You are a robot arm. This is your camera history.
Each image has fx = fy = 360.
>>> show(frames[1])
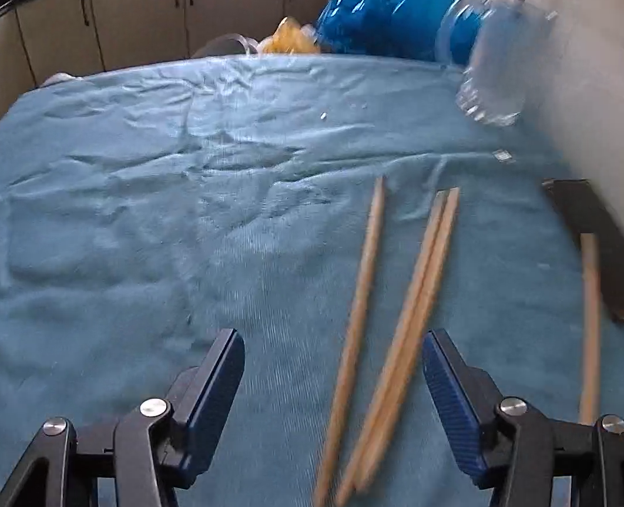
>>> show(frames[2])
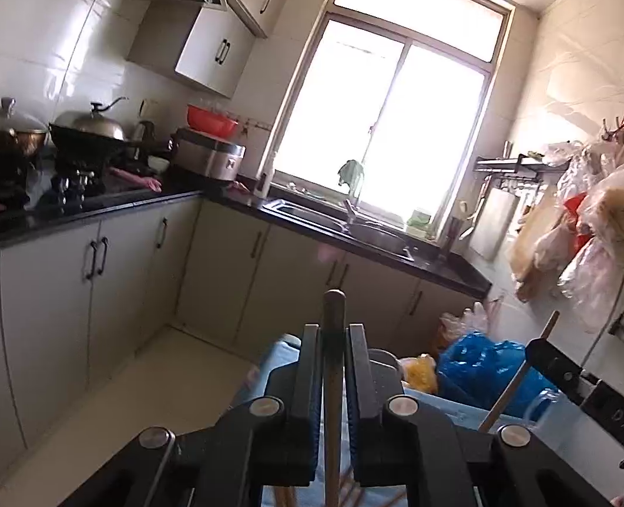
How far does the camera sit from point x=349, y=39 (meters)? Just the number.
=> 2.022
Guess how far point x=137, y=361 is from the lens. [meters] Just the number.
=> 1.468
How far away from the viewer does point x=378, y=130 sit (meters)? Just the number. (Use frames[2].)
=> 2.102
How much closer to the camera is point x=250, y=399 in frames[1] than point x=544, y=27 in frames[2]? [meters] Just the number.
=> 1.390
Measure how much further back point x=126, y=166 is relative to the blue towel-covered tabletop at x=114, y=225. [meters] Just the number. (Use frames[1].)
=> 0.037
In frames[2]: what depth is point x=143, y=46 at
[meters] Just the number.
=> 1.327
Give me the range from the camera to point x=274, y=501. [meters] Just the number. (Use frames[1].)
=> 0.148
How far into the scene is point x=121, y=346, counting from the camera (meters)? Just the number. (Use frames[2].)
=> 1.318
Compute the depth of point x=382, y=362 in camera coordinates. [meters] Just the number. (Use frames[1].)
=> 0.198
